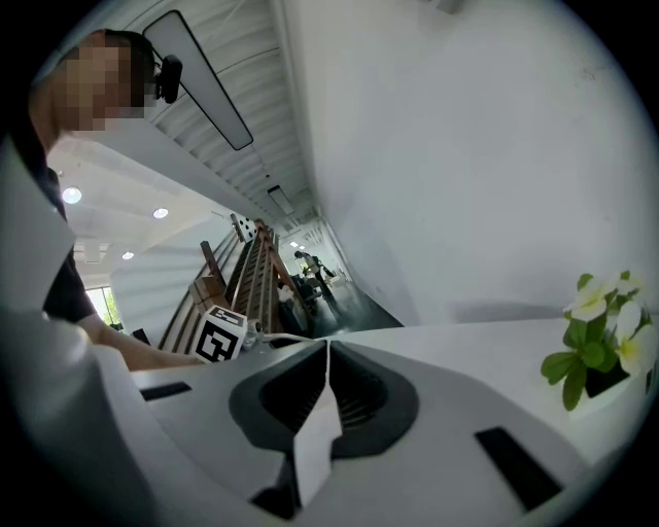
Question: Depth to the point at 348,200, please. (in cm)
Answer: Close to 133.5 centimeters.

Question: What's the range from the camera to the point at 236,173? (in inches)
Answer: 73.0 inches from the camera.

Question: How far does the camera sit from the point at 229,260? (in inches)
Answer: 157.7 inches.

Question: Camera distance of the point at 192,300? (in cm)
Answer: About 220.9 centimeters from the camera.

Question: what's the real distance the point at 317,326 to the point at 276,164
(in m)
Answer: My estimate is 3.053 meters.

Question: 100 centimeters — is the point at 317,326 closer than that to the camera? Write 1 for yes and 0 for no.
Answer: 0

